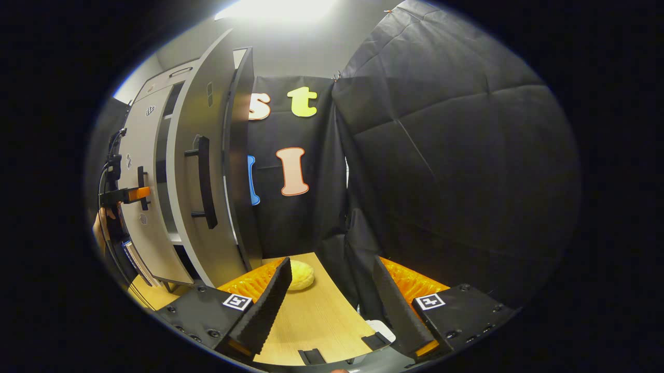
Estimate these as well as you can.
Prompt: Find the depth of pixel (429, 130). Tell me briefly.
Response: Around 326mm.

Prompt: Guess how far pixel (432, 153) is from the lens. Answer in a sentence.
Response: That's 336mm.

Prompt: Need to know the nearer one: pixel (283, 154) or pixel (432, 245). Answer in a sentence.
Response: Pixel (432, 245) is closer to the camera.

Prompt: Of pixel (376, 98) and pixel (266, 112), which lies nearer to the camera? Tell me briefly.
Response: Closer: pixel (376, 98)

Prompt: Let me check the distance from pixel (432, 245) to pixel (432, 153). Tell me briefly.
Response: About 294mm, straight-line.

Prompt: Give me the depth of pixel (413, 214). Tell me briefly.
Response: Depth: 480mm.

